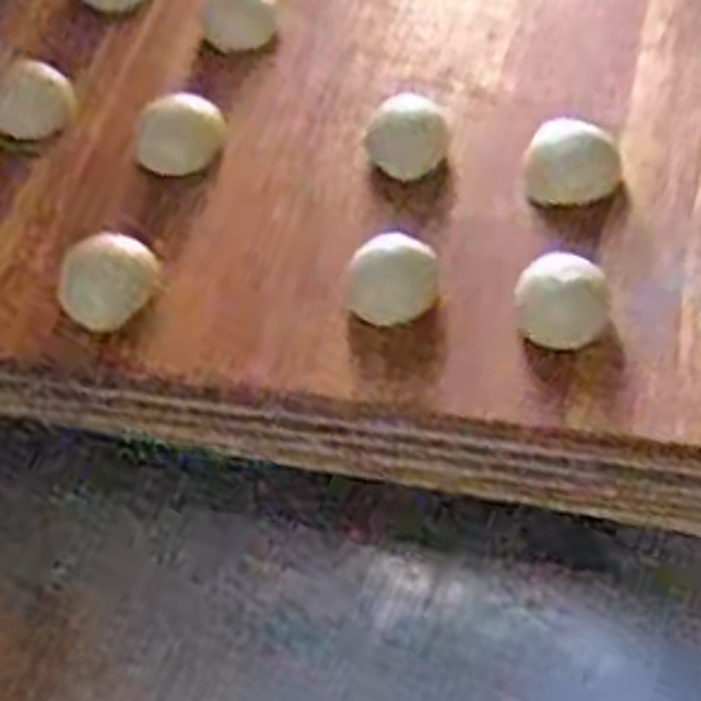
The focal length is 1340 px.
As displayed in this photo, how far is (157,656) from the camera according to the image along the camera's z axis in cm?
58.0

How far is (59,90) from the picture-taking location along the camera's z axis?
2.481 ft

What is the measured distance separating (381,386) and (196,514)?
0.103m

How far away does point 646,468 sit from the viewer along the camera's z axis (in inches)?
22.30

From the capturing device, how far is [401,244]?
624 millimetres

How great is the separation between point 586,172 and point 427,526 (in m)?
0.192

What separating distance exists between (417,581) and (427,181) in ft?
0.678

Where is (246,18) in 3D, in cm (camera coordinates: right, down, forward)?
(-5.8, -19.0, 77.9)

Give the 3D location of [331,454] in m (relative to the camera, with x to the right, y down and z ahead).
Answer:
(-0.008, 0.047, 0.610)

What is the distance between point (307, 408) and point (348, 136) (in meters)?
0.187

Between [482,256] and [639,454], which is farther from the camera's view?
[482,256]

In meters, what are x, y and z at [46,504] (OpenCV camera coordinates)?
(-0.136, 0.070, 0.624)

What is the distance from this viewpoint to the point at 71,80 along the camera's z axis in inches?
30.01

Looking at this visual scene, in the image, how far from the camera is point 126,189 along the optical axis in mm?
712

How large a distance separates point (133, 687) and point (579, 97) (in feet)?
1.259

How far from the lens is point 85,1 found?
0.800 m

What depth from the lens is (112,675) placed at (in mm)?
575

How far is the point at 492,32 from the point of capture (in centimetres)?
75.4

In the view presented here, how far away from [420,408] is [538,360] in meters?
0.059

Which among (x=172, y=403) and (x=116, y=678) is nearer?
(x=116, y=678)

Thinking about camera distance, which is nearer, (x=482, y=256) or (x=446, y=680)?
(x=446, y=680)
